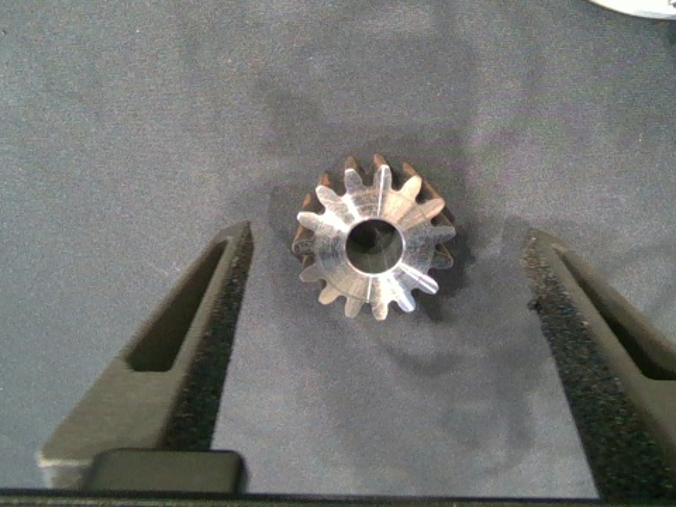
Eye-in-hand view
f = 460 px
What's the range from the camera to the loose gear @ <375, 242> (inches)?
Approximately 5.3 in
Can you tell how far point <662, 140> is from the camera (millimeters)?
Approximately 135 mm
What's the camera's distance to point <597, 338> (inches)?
Approximately 3.3 in
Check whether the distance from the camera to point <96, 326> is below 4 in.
No
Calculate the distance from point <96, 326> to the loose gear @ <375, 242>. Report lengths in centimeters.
Approximately 10.1 cm
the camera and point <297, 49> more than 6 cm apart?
Yes
